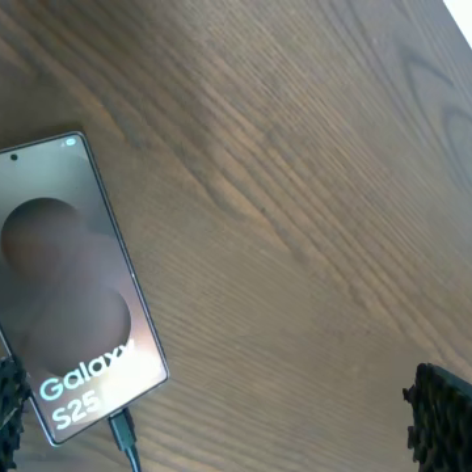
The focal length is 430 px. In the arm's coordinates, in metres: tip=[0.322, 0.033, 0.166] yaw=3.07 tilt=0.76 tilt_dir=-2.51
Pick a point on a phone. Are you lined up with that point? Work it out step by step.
Phone: pixel (21, 194)
Going straight down, the gripper lands at: (43, 299)
Gap right in the picture ≈ -0.011 m
Gap up in the picture ≈ 0.056 m
Picture right, in the arm's axes = (cos(yaw), sin(yaw)) = (cos(3.07), sin(3.07)) = (-0.997, 0.072)
Picture up, in the arm's axes = (-sin(yaw), cos(yaw)) = (-0.072, -0.997)
Move = gap right × picture right + gap up × picture up = -0.011 × (-0.997, 0.072) + 0.056 × (-0.072, -0.997) = (0.007, -0.057) m
New position = tip + move = (0.322, 0.033) + (0.007, -0.057) = (0.329, -0.024) m
Length of the move = √(0.007² + (-0.057)²) = 0.057 m
Lined up (within 0.02 m)? 0.057 ≥ 0.02, so no
